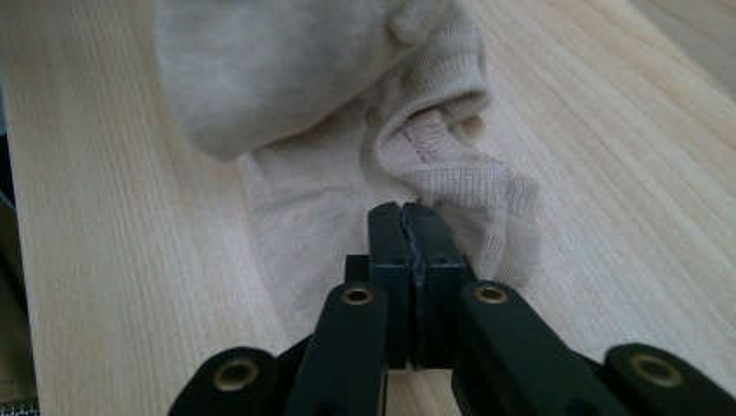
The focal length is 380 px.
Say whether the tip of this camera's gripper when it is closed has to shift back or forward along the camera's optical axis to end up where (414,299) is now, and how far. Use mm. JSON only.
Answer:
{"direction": "back", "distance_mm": 47}

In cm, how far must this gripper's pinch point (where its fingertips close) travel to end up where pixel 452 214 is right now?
2.1

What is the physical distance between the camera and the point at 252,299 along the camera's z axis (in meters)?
0.115

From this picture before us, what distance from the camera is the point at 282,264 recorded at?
0.117 metres

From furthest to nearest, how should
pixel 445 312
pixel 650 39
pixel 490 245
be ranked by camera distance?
pixel 650 39 → pixel 490 245 → pixel 445 312

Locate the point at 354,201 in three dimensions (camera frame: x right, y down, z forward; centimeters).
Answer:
(-0.4, -0.2, 10.9)

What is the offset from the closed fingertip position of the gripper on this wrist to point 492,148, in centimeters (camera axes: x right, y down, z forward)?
(3.3, -2.6, 1.3)

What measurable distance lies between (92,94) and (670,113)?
21.2 centimetres

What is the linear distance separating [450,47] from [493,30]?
57mm

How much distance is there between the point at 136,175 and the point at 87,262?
0.033 metres

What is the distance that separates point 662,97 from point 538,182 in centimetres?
5.4

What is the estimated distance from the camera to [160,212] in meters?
0.128

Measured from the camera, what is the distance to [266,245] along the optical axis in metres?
0.120

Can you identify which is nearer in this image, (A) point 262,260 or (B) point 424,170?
(B) point 424,170

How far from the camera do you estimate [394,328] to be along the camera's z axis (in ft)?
0.210

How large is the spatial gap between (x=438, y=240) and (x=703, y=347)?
8.7 centimetres

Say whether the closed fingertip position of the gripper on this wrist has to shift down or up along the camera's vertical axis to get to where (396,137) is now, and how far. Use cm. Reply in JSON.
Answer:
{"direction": "up", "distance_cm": 2.6}

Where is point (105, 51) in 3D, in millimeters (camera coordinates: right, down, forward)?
(-110, -66, 157)

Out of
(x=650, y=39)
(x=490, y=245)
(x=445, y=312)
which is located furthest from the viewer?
(x=650, y=39)

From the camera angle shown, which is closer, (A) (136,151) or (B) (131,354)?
(B) (131,354)

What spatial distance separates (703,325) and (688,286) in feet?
0.034

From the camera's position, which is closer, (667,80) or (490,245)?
(490,245)

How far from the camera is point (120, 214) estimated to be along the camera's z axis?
5.09 inches

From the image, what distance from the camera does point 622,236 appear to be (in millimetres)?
111

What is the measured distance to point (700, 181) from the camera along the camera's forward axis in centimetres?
11.5

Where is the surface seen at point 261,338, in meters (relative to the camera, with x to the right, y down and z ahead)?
(-0.031, 0.039, 0.110)

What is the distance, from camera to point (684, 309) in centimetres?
10.3
